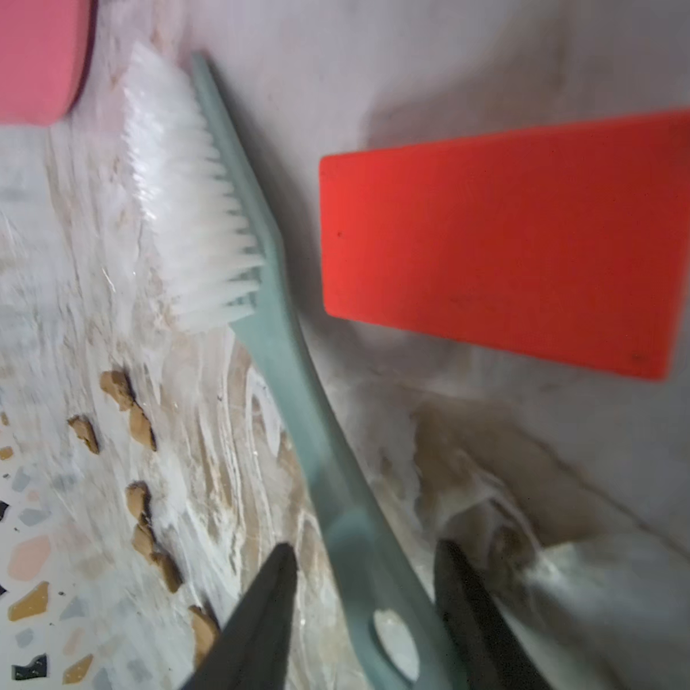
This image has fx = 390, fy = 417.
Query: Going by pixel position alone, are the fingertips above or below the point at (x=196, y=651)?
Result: above
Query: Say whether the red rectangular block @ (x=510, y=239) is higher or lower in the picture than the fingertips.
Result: higher
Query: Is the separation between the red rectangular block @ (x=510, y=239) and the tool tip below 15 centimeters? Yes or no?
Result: yes
